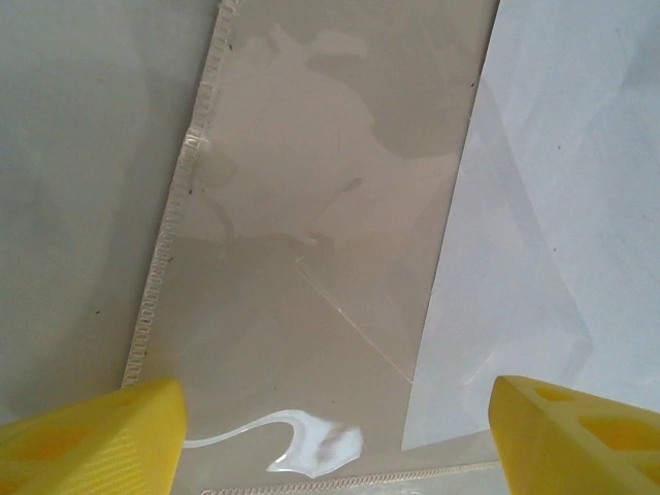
camera-to-point 338,125 distance:
10.4cm
camera-to-glossy folder panel at 308,206 distance:
10.7cm
camera-to-point 459,347 distance:
14.8cm
camera-to-point 558,95 distance:
13.6cm
